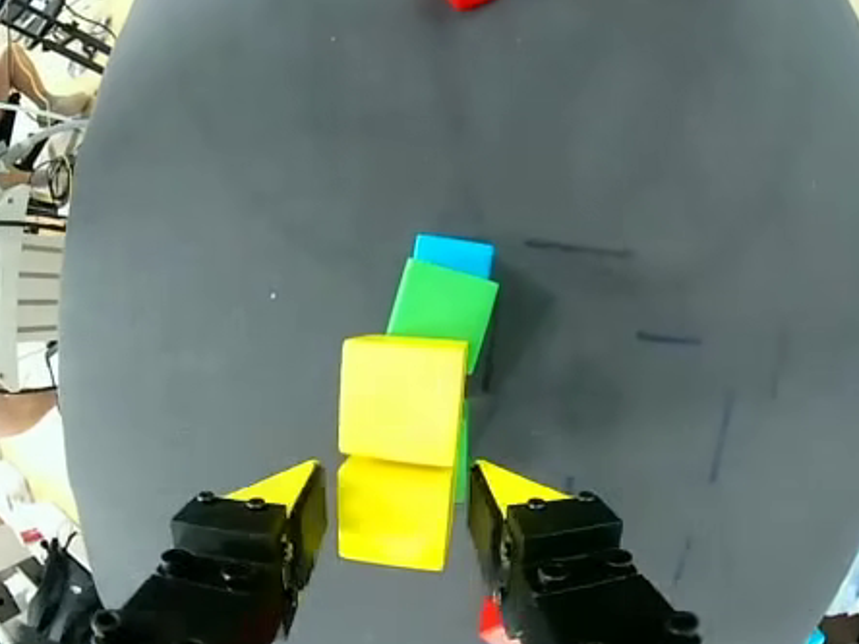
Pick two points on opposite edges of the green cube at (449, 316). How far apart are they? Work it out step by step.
Real span ≈ 2.9 cm
Edge pixels: (396, 301), (487, 328)
Span in pixels = √((487 - 396)² + (328 - 301)²) = 95 px
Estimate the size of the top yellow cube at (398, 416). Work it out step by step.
Real span ≈ 3.1 cm
Edge pixels: (395, 461), (406, 337)
Span in pixels = √((406 - 395)² + (461 - 337)²) = 124 px
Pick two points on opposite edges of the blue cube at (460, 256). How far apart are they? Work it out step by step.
Real span ≈ 2.9 cm
Edge pixels: (415, 249), (492, 261)
Span in pixels = √((492 - 415)² + (261 - 249)²) = 78 px
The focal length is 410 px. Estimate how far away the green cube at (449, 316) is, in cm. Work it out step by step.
Distance from the camera = focal length × real span / span in pixels = 410 × 2.9 / 95 = 12.5 cm
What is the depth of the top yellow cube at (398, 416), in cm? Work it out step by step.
Distance from the camera = focal length × real span / span in pixels = 410 × 3.1 / 124 = 10.2 cm
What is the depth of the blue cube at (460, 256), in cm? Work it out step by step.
Distance from the camera = focal length × real span / span in pixels = 410 × 2.9 / 78 = 15.2 cm
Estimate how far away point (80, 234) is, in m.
0.23
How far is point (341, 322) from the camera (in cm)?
19.4
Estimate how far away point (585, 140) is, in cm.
16.8
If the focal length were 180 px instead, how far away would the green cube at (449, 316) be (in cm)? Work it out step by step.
Distance from the camera = focal length × real span / span in pixels = 180 × 2.9 / 95 = 5.5 cm
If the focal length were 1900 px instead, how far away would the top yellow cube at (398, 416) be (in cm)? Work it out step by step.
Distance from the camera = focal length × real span / span in pixels = 1900 × 3.1 / 124 = 47.5 cm
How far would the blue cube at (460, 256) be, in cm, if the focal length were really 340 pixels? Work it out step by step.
Distance from the camera = focal length × real span / span in pixels = 340 × 2.9 / 78 = 12.6 cm
